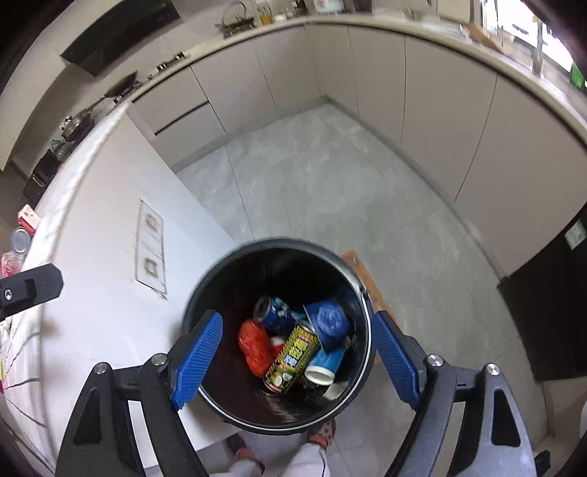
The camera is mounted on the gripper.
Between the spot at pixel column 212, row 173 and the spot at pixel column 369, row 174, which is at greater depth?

spot at pixel column 212, row 173

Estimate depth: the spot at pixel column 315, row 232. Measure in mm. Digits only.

1062

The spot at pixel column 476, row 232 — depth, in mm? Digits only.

792

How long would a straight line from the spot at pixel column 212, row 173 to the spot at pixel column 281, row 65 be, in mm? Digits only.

950

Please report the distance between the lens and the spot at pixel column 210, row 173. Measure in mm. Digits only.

1477

